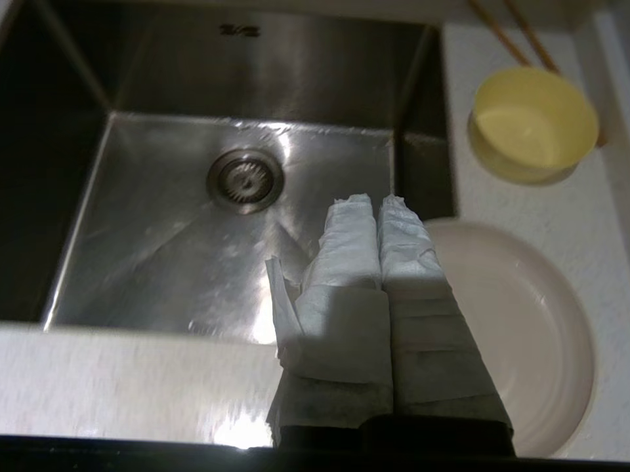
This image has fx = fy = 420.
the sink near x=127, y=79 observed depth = 64 cm
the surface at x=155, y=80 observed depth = 64 cm
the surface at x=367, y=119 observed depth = 66 cm
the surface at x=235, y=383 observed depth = 33 cm
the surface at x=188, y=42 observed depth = 57 cm
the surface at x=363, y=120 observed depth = 67 cm
